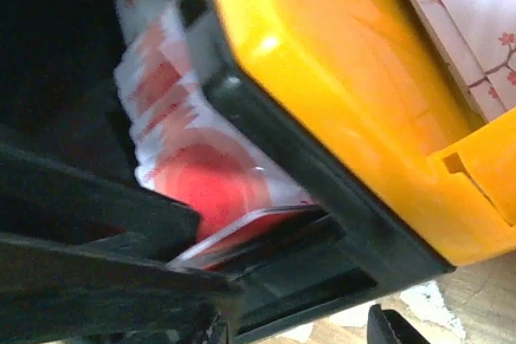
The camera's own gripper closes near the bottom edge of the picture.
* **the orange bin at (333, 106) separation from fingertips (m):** 0.05
